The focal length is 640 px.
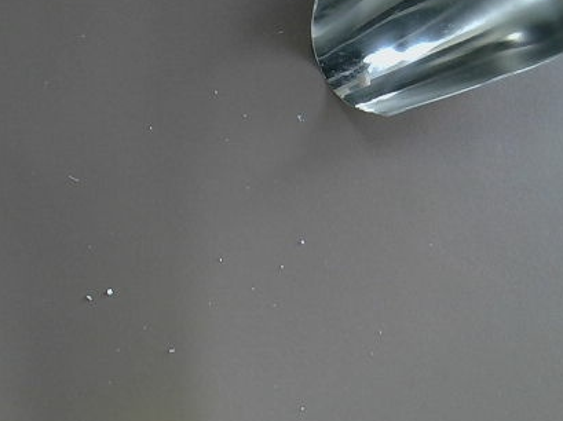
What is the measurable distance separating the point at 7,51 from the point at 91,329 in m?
0.150

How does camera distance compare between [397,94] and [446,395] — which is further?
[446,395]

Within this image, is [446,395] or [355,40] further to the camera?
[446,395]

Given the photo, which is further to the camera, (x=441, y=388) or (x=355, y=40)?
(x=441, y=388)

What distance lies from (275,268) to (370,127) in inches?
3.46

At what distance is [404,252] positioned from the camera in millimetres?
332

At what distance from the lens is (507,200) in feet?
1.089

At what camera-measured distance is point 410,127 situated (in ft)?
1.083

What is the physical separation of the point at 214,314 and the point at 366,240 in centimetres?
8.9

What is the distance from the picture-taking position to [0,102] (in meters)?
0.327

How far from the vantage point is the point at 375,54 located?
31.2 cm

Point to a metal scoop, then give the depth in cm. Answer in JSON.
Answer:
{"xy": [485, 3], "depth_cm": 30.0}

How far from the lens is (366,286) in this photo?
332 millimetres

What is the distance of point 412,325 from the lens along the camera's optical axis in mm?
333

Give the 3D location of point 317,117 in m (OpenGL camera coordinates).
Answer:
(0.018, 0.047, -0.329)

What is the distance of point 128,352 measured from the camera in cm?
33.1

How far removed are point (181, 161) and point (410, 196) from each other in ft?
0.394

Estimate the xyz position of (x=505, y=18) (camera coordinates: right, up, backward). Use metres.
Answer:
(0.103, 0.088, -0.299)
